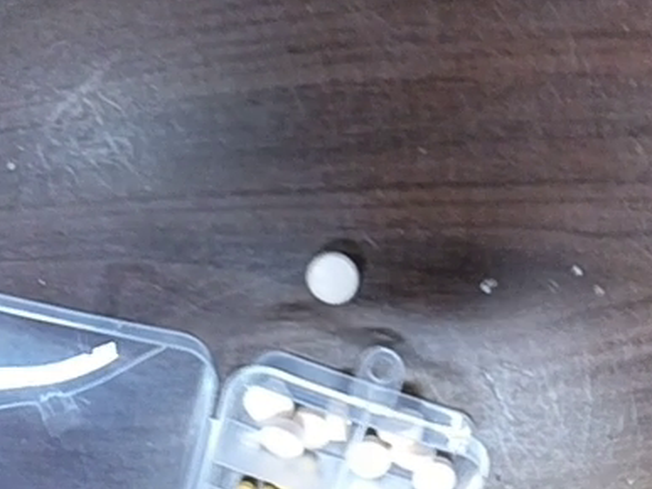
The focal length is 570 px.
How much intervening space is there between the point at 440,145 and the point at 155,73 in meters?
0.070

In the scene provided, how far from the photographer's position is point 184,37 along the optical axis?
128 millimetres

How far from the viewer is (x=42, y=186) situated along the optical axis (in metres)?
0.142

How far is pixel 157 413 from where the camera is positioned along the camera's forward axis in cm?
15.1

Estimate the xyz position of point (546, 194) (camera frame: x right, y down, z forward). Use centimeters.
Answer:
(5.0, -1.1, 12.4)

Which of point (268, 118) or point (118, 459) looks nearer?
point (268, 118)

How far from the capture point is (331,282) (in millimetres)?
131

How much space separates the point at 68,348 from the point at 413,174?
0.352 feet

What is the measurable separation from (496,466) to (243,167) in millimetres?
101

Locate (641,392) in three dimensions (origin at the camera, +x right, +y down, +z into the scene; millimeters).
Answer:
(82, 39, 130)

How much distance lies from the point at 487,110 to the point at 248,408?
0.092 meters

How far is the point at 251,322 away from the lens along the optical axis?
0.463 ft

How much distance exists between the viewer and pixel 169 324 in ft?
0.475

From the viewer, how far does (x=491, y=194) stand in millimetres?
126

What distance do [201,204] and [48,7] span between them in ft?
0.228

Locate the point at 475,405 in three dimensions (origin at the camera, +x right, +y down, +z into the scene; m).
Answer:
(0.038, 0.041, 0.137)

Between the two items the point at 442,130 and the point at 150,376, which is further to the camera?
the point at 150,376

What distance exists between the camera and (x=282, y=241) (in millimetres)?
135

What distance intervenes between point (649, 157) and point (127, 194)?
0.419 feet

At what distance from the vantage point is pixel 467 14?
0.118 metres
